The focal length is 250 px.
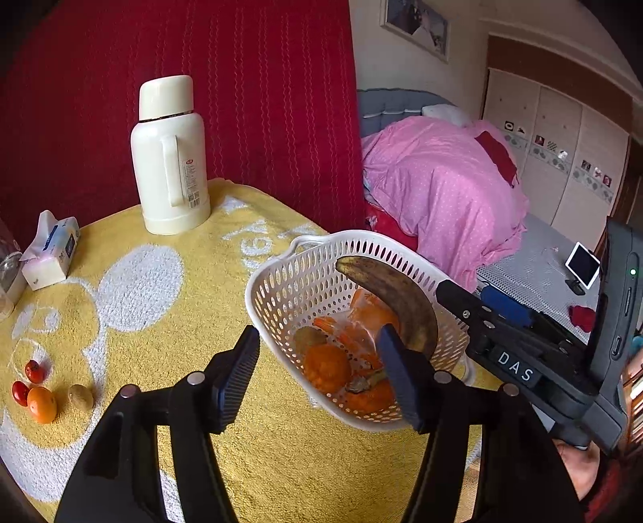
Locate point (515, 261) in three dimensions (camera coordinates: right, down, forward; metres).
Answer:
(1.014, -0.022, 0.984)

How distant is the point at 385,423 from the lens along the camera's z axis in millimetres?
111

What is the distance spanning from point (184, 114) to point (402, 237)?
1.048 m

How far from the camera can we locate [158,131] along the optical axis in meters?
0.247

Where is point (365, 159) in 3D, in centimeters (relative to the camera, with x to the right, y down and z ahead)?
(26.4, -59.9, 128.6)

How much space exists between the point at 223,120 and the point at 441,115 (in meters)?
1.580

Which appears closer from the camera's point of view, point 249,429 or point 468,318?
point 468,318

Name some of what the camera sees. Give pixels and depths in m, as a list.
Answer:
- basket [281,278]: 0.214 m
- counter [169,322]: 0.220 m

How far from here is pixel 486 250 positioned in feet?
2.943

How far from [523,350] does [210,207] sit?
1.533 feet

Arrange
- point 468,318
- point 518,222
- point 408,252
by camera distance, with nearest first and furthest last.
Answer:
point 468,318, point 408,252, point 518,222

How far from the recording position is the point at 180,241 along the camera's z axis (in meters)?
0.321

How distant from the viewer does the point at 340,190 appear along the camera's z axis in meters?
1.112

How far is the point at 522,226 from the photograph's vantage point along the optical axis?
4.174 feet

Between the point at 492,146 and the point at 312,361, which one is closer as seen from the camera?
the point at 312,361

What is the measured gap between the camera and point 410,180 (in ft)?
3.439

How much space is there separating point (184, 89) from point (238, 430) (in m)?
0.412

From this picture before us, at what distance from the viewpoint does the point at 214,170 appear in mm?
785
